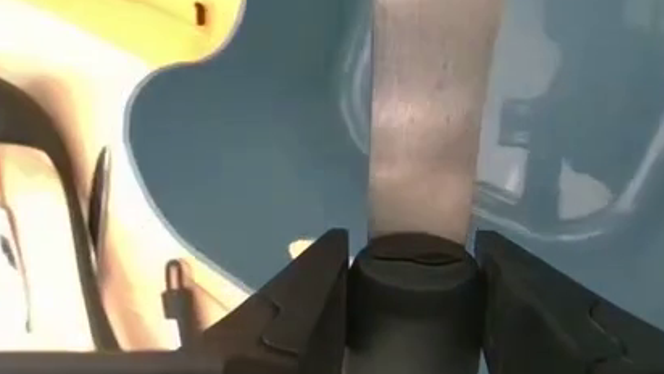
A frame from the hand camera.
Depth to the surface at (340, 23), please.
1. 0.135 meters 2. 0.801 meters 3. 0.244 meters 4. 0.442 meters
3
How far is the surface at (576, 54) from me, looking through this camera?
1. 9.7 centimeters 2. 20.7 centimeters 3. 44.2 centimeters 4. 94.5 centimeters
2
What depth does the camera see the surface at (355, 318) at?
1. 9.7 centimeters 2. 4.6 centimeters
1
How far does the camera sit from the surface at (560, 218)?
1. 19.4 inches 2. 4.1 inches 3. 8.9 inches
3
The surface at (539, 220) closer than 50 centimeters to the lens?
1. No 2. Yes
2
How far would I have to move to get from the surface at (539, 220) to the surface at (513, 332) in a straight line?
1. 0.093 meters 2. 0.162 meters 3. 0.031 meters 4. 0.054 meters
2
